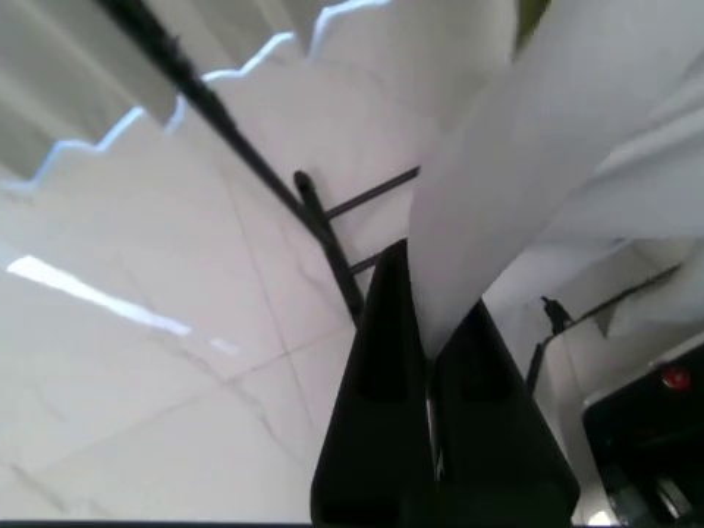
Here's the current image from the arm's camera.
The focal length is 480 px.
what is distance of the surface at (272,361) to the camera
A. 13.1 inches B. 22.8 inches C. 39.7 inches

C. 39.7 inches

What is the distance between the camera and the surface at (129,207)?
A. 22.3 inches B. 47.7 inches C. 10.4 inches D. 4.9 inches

B. 47.7 inches

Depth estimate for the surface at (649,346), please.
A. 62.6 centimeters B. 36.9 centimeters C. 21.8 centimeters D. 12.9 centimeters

A. 62.6 centimeters

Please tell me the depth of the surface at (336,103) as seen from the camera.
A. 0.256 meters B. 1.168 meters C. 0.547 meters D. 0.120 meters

B. 1.168 meters

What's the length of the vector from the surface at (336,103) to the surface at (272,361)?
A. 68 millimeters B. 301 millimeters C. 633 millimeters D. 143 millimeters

C. 633 millimeters

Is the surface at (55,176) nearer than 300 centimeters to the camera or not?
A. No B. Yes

B. Yes

